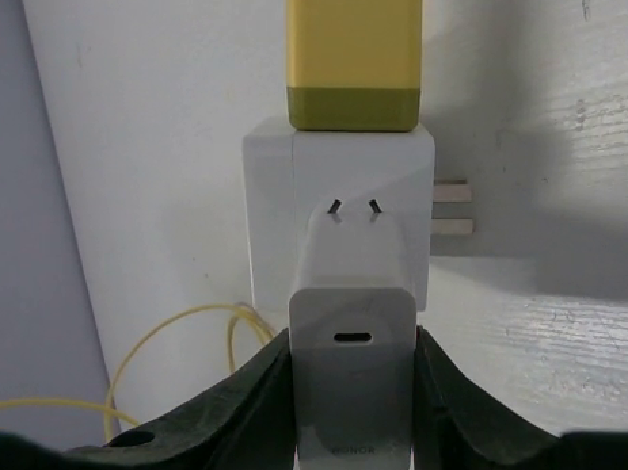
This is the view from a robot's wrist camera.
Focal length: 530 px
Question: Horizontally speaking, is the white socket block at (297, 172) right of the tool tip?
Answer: no

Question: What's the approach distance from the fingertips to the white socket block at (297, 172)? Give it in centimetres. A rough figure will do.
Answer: 4

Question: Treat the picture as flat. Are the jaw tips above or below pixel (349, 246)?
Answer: below

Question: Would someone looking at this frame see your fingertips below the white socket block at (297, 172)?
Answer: yes

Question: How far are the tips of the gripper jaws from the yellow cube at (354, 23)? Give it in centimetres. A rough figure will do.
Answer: 9

